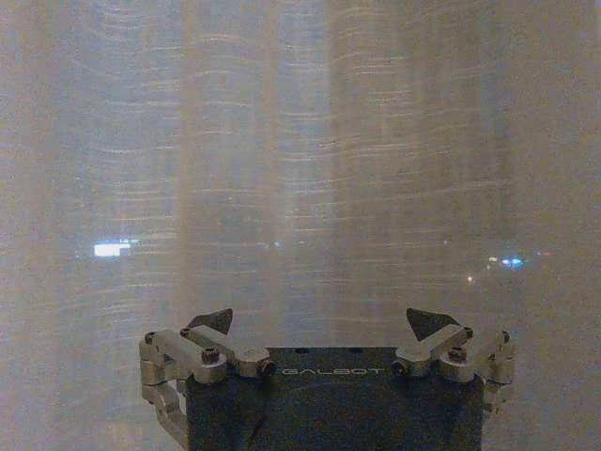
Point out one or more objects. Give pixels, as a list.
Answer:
- curtains (311,160)
- small bright white light (110,249)

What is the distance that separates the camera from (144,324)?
29.0cm

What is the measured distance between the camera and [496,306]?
26.0 cm

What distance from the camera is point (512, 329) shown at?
0.26 m
